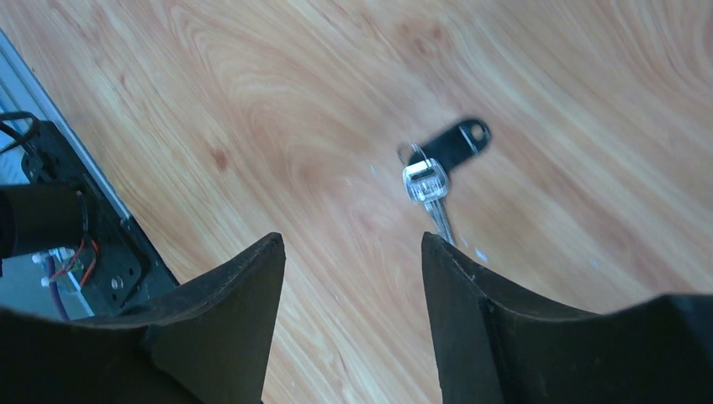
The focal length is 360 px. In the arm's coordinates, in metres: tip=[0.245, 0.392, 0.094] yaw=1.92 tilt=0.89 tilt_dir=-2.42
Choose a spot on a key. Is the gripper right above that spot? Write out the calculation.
Key: at (426, 183)
Spot straight below the gripper: (397, 220)
Offset right in the image: about 0.018 m
Offset up in the image: about 0.022 m
Image right, in the arm's axes = (cos(yaw), sin(yaw)) = (cos(1.92), sin(1.92)) = (-0.342, 0.940)
Image up, in the arm's axes = (-sin(yaw), cos(yaw)) = (-0.940, -0.342)
Move = offset right * image right + offset up * image up = 0.018 * (-0.342, 0.940) + 0.022 * (-0.940, -0.342) = (-0.027, 0.009) m
Goal = tip + move = (0.245, 0.392) + (-0.027, 0.009) = (0.218, 0.401) m
Length of the move = sqrt((-0.027)^2 + 0.009^2) = 0.028 m
Lined up (within 0.02 m)? 0.028 >= 0.02, so no
